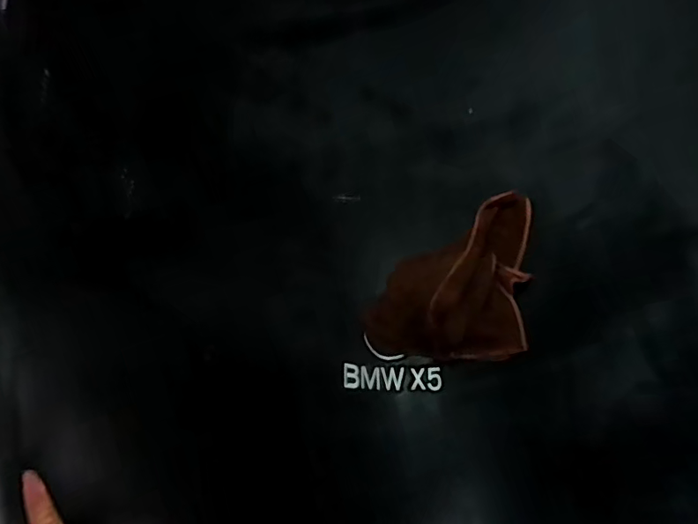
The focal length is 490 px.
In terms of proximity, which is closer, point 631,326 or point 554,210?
point 631,326

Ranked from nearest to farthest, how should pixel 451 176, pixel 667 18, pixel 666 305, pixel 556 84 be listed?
pixel 666 305 < pixel 667 18 < pixel 556 84 < pixel 451 176

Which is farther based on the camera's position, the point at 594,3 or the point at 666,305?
the point at 594,3

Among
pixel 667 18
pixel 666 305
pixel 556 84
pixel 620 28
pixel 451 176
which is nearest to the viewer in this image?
pixel 666 305

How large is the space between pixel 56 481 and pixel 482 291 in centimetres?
52.7

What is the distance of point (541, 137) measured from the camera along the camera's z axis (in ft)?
2.20

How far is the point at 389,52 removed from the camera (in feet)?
2.63

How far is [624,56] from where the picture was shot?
1.922 ft

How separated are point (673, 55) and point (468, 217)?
0.961 feet

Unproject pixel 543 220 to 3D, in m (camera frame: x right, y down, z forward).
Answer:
(0.254, -0.053, 0.633)

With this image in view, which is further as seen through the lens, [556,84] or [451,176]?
[451,176]

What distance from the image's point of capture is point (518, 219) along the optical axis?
2.169 feet

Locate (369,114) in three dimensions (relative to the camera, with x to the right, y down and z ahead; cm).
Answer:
(3.5, -23.9, 81.0)

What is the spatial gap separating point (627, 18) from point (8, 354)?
70.1cm

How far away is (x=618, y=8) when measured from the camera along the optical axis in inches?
24.12

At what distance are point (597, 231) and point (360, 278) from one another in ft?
1.01

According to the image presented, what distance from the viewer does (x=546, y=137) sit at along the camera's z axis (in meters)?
0.66

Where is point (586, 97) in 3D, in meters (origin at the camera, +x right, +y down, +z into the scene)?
(0.302, -0.208, 0.623)

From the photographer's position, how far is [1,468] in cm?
19.6

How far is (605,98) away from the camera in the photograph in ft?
1.95

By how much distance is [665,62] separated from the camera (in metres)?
0.53

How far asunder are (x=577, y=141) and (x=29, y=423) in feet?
2.06

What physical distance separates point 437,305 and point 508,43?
0.40 metres
